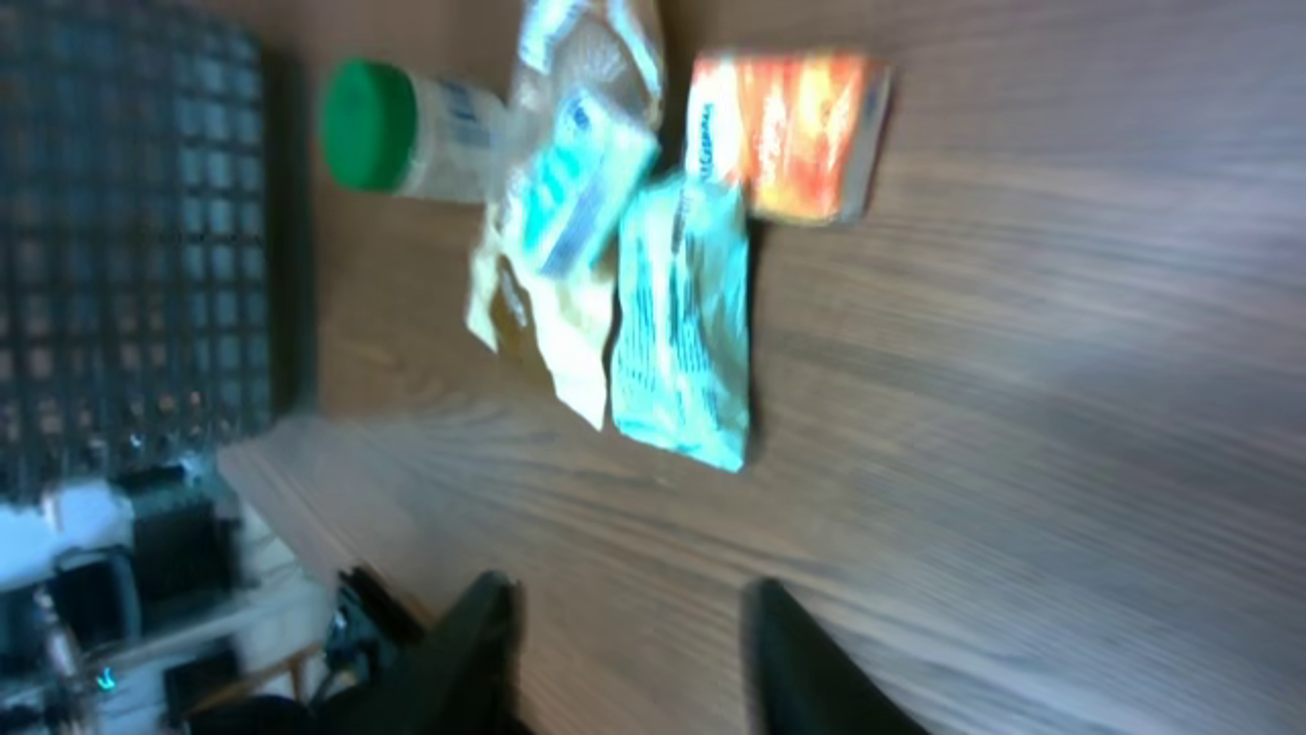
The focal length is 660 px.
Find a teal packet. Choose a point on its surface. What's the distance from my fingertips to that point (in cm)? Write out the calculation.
Where the fingertips would meet: pixel (645, 607), depth ≈ 9.5 cm
Teal packet: pixel (682, 276), depth ≈ 26.5 cm
Forward = object depth - fingertip depth = 26.5 - 9.5 = 17.0 cm
Right of the fingertips ≈ 1.4 cm
Down from the fingertips ≈ -7.0 cm
Straight-line distance = √(forward² + right² + down²) = √(17.0² + 1.4² + (-7.0)²) = 18.4 cm
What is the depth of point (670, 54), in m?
0.308
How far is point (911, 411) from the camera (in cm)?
24.6
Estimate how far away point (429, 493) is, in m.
0.486
